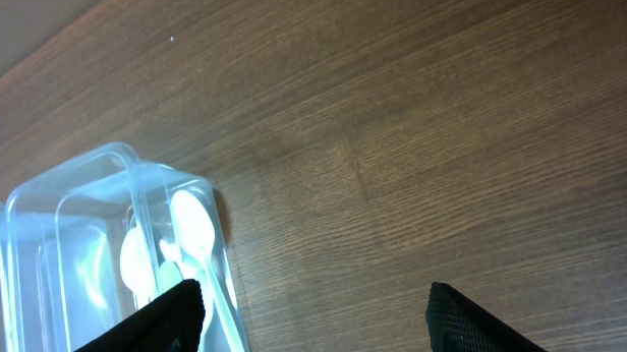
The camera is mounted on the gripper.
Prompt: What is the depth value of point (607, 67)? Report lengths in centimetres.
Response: about 21.9 centimetres

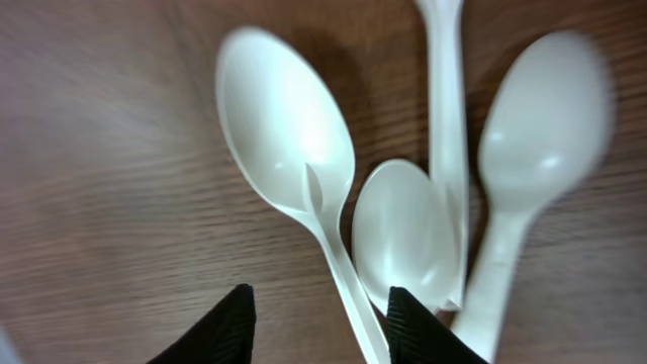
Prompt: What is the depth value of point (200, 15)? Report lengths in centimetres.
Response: about 10.6 centimetres

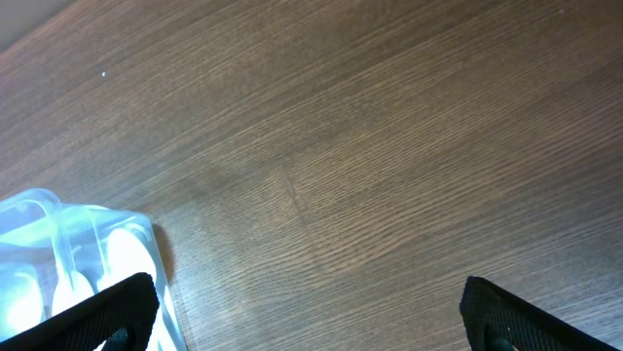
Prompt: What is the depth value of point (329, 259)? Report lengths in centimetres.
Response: about 25.0 centimetres

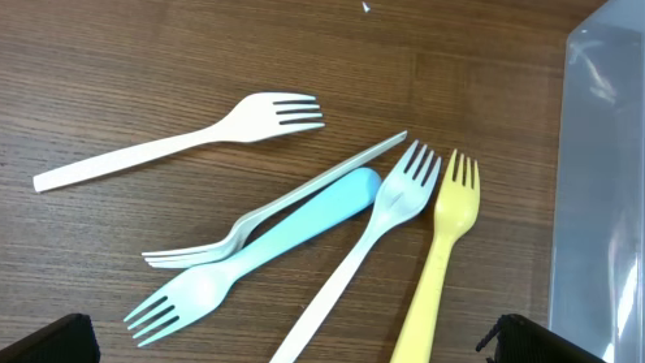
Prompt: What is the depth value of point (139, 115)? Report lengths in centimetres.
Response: about 24.4 centimetres

